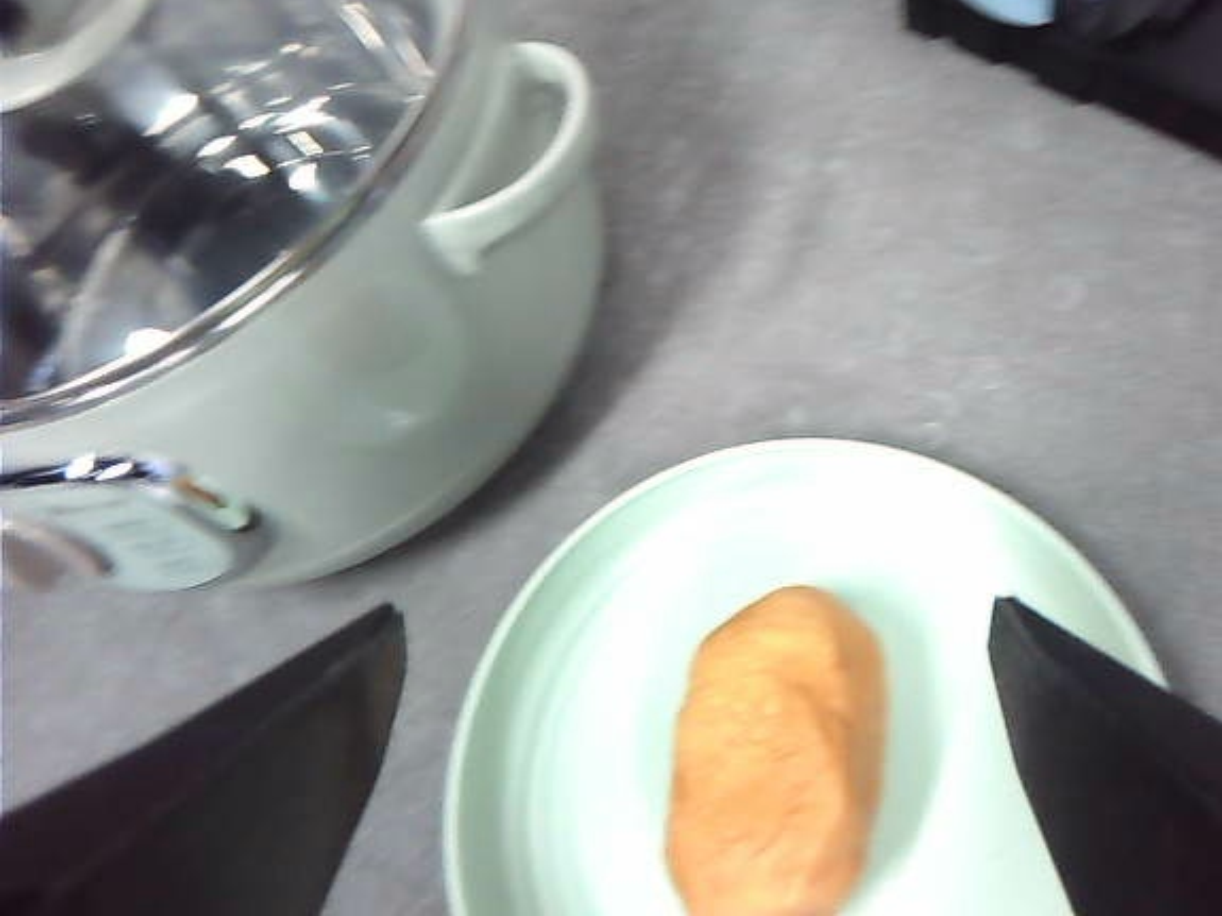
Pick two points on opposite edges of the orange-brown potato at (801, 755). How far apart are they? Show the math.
Real size ≈ 5.2 cm
Edges: (677, 745), (881, 762)
Size in the image = √((881 - 677)² + (762 - 745)²) = 205 px
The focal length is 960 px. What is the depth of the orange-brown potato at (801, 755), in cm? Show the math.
Distance from the camera = focal length · real size / size in the image = 960 · 5.2 / 205 = 24.4 cm
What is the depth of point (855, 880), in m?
0.233
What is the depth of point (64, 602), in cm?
38.5
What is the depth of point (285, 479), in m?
0.283
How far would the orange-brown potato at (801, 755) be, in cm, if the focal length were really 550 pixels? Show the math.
Distance from the camera = focal length · real size / size in the image = 550 · 5.2 / 205 = 14.0 cm
